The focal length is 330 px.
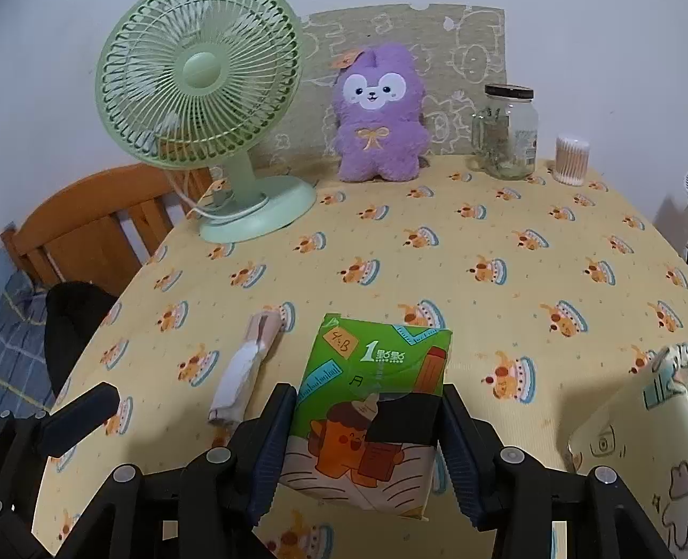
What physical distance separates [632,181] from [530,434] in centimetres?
67.2

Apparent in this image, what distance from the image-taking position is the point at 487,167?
444mm

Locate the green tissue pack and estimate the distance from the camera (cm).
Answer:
[372, 406], 10.4 cm

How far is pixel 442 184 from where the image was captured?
0.430m

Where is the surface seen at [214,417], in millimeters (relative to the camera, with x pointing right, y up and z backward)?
(-82, -84, -181)

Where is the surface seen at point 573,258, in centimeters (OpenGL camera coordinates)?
(22.5, 2.5, -26.7)

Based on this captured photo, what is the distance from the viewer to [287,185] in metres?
0.455

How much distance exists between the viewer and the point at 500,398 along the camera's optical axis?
0.177 meters

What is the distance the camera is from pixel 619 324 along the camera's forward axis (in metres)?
0.196

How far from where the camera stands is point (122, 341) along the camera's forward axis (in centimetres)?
28.0

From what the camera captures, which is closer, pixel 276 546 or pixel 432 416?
pixel 432 416

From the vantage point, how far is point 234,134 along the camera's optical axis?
30.5 centimetres

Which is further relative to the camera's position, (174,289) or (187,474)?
(174,289)

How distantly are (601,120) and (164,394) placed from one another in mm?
766

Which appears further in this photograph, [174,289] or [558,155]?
[558,155]

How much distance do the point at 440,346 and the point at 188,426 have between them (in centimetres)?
18.6

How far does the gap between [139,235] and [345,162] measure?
0.528 meters

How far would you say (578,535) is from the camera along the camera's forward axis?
0.148 feet
